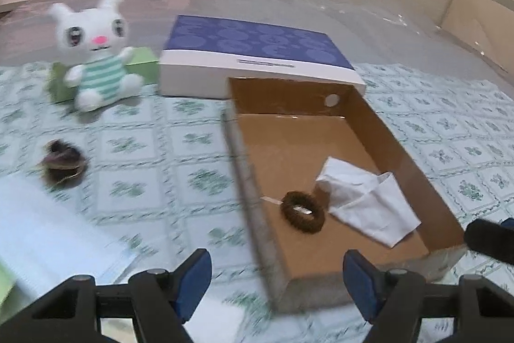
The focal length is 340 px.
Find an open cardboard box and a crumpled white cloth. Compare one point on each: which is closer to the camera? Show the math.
Open cardboard box: pixel (398, 152), depth ≈ 44.6 cm
Crumpled white cloth: pixel (368, 198), depth ≈ 39.6 cm
Compare the depths: 39.6 < 44.6
Closer: crumpled white cloth
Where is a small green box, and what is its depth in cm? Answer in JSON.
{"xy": [146, 58], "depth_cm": 54.0}
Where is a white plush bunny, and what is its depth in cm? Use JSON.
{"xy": [97, 51], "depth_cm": 42.7}
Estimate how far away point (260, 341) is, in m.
0.27
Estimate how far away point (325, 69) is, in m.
0.59
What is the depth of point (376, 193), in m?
0.39
